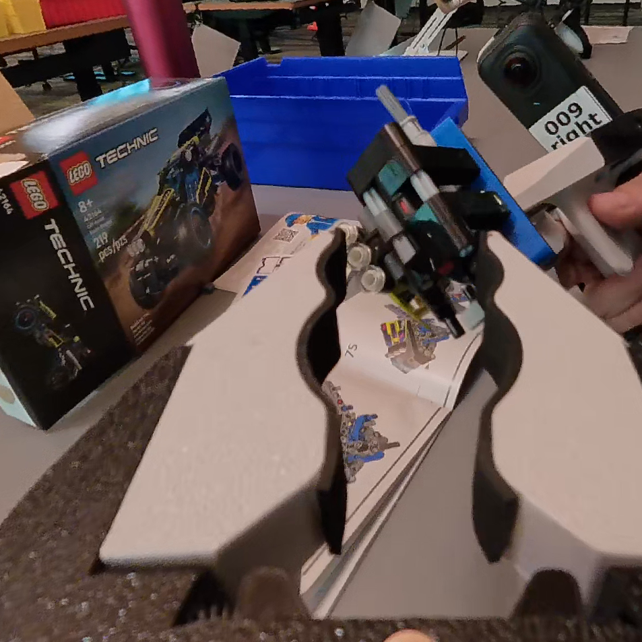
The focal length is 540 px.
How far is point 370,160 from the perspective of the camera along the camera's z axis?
0.477ft

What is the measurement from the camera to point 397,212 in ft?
0.46

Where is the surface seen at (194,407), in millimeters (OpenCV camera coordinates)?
(-18, 13, 88)

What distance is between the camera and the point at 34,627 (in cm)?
6.4

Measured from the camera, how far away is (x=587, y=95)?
0.906ft

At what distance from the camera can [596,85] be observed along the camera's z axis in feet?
0.90

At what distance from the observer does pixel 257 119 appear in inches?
22.95

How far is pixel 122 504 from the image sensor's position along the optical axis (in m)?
0.07

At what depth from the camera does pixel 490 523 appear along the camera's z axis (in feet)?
0.24

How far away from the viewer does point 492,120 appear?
2.561 ft
